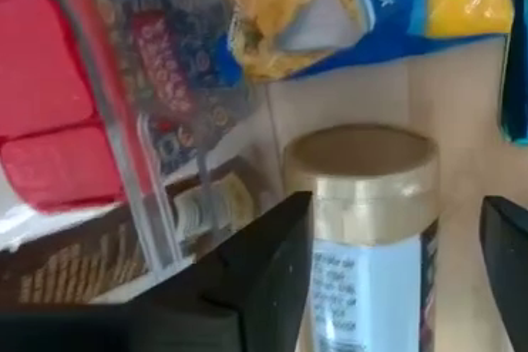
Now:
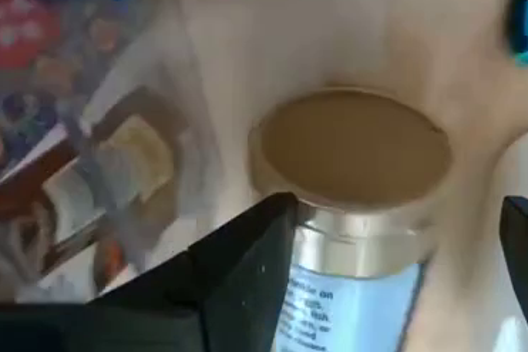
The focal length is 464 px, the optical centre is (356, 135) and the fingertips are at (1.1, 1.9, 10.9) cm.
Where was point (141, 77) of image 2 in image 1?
[239, 150]
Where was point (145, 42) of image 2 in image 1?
[246, 125]
